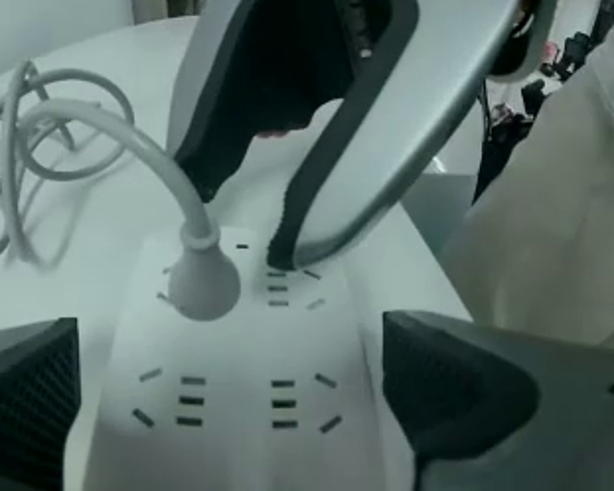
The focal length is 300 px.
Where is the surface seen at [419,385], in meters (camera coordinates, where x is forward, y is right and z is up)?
(0.060, 0.023, -0.028)

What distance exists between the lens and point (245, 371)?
96mm

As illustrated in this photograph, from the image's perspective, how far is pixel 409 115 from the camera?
0.081m

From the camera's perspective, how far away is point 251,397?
91 millimetres

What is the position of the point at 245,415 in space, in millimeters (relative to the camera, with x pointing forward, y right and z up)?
(87, -17, -53)

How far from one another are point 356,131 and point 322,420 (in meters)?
0.088

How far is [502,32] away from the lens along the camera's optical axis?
0.076 metres

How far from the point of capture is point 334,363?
0.346 feet

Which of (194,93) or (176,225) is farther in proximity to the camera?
(176,225)

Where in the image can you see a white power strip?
[226, 470]

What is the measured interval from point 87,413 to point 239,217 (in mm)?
122

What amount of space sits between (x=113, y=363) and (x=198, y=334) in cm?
3.0

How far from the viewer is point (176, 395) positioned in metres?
0.085

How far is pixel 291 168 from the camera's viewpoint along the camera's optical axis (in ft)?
0.679

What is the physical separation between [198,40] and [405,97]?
0.082m

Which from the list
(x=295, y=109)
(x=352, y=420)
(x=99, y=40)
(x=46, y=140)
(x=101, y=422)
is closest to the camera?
(x=101, y=422)

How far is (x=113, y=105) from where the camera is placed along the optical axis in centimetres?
23.0

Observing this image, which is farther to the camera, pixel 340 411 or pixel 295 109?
pixel 295 109
